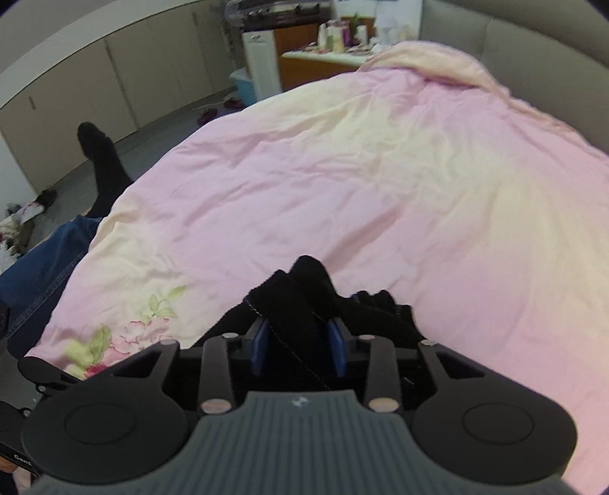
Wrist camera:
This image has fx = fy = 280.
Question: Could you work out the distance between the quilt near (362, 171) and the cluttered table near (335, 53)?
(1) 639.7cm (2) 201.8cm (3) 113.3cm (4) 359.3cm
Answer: (3)

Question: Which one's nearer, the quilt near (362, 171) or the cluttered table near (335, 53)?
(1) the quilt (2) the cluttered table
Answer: (1)

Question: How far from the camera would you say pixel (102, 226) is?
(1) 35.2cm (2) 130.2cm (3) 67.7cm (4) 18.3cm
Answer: (1)

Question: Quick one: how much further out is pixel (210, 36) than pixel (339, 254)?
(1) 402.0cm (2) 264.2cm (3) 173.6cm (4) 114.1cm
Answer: (3)

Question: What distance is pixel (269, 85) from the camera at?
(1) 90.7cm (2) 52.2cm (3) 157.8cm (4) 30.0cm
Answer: (3)

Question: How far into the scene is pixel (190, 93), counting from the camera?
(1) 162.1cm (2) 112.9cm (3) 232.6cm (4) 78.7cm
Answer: (3)

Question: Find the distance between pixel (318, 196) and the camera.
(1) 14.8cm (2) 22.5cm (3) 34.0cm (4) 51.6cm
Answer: (3)

